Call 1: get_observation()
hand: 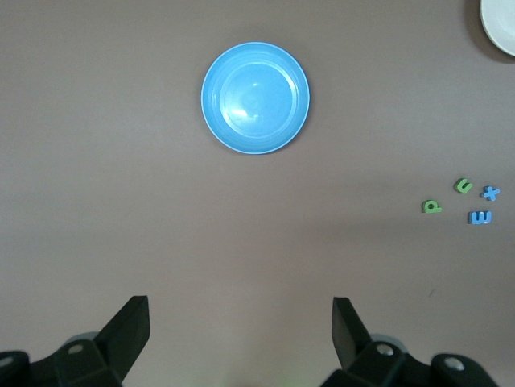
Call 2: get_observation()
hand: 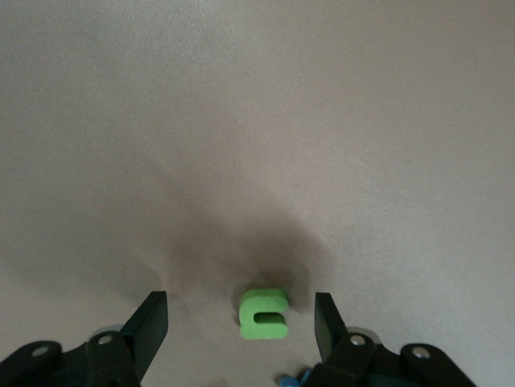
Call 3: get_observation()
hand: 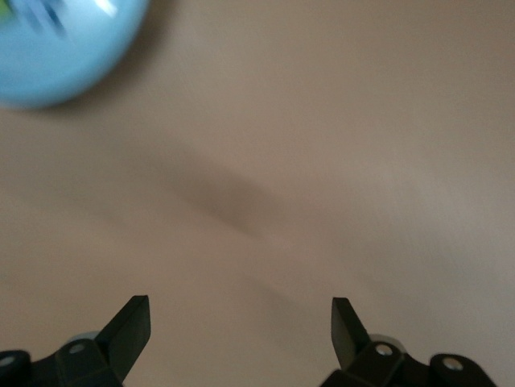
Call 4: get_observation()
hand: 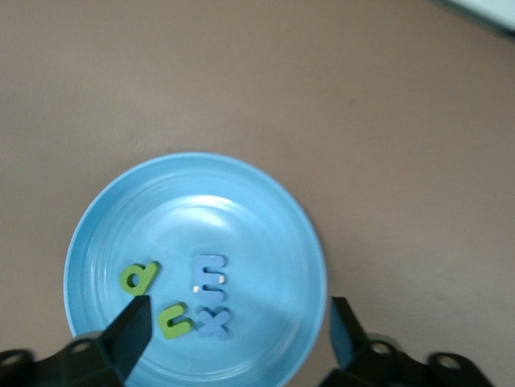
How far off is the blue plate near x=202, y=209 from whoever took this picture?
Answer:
0.255 m
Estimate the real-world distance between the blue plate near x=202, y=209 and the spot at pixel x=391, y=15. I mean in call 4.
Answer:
0.230 m
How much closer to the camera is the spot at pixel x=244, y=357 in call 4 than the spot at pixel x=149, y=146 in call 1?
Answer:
0.371 m
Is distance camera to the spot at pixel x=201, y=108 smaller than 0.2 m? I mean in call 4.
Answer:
No
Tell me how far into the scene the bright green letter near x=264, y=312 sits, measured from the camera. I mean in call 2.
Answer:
0.161 m
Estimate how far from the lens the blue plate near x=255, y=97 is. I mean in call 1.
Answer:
0.587 m
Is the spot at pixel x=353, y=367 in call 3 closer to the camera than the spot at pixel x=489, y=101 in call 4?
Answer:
Yes
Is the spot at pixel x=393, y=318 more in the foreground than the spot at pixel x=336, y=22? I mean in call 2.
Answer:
No
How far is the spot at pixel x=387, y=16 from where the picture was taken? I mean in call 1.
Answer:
0.559 m
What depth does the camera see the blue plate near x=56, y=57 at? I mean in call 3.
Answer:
0.213 m
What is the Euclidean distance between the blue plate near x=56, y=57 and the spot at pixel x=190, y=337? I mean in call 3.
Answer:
0.234 m
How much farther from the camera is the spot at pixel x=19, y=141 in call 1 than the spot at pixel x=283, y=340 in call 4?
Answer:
0.387 m
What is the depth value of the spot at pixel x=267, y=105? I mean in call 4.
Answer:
0.264 m
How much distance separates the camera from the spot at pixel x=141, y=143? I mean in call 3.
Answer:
0.230 m
